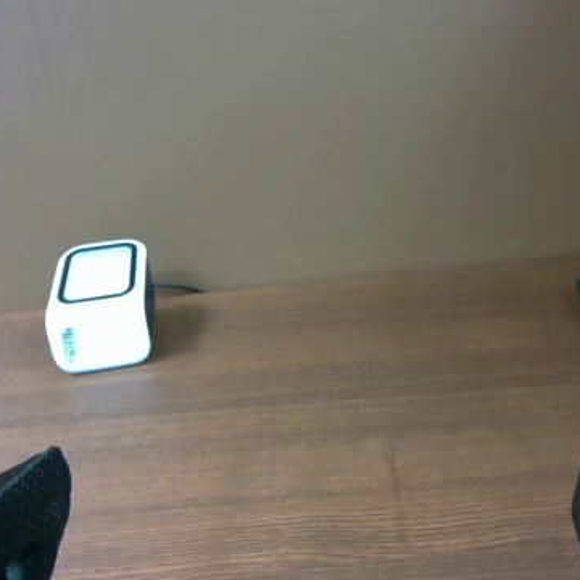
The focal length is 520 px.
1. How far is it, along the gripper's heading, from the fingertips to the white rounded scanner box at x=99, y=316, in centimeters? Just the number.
35.0
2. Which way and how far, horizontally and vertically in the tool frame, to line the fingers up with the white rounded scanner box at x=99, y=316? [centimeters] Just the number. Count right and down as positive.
[-20.6, 15.0]
